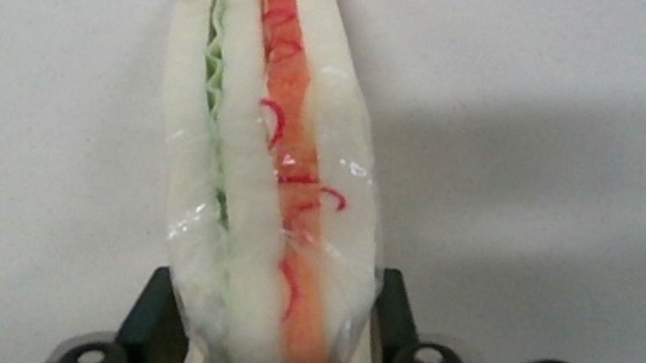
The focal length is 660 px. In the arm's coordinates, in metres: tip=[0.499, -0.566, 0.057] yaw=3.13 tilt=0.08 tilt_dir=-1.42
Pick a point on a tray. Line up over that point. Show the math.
Tray: at (597, 12)
Spot straight below the gripper: (281, 299)
Offset right in the image ~ 0.096 m
Offset up in the image ~ 0.071 m
Image right, in the arm's axes = (cos(yaw), sin(yaw)) = (cos(3.13), sin(3.13)) = (-1.000, 0.012)
Image up, in the arm's axes = (-sin(yaw), cos(yaw)) = (-0.012, -1.000)
Move = offset right * image right + offset up * image up = 0.096 * (-1.000, 0.012) + 0.071 * (-0.012, -1.000) = (-0.097, -0.070) m
New position = tip + move = (0.499, -0.566) + (-0.097, -0.070) = (0.402, -0.636) m
Length of the move = sqrt((-0.097)**2 + (-0.070)**2) = 0.120 m
Lined up before the move (within 0.02 m)? 0.120 >= 0.02, so no
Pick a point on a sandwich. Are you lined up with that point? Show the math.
Sandwich: at (267, 184)
Spot straight below the gripper: (281, 299)
Offset right in the image ~ -0.001 m
Offset up in the image ~ 0.034 m
Image right, in the arm's axes = (cos(yaw), sin(yaw)) = (cos(3.13), sin(3.13)) = (-1.000, 0.012)
Image up, in the arm's axes = (-sin(yaw), cos(yaw)) = (-0.012, -1.000)
Move = offset right * image right + offset up * image up = -0.001 * (-1.000, 0.012) + 0.034 * (-0.012, -1.000) = (0.001, -0.034) m
New position = tip + move = (0.499, -0.566) + (0.001, -0.034) = (0.500, -0.600) m
Length of the move = sqrt(0.001**2 + (-0.034)**2) = 0.034 m
Lined up (within 0.02 m)? 0.034 >= 0.02, so no
